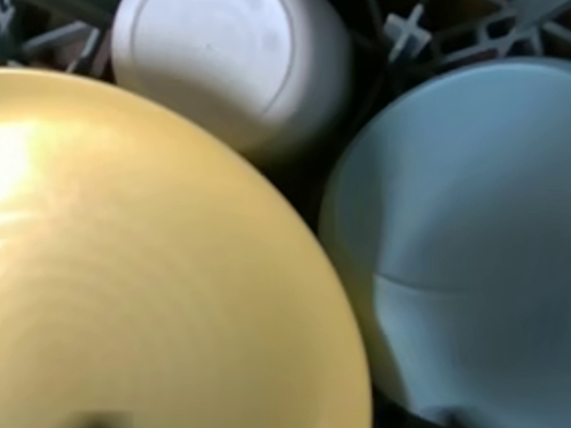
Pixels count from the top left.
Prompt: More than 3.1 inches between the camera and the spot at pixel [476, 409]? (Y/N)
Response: Y

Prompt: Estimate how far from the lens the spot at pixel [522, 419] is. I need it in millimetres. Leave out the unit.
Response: 169

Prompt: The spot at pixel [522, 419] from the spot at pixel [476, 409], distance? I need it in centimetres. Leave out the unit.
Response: 1.2

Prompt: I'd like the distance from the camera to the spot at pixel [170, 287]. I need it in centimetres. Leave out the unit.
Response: 18.3

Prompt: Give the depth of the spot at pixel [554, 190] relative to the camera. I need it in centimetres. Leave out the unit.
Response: 17.3

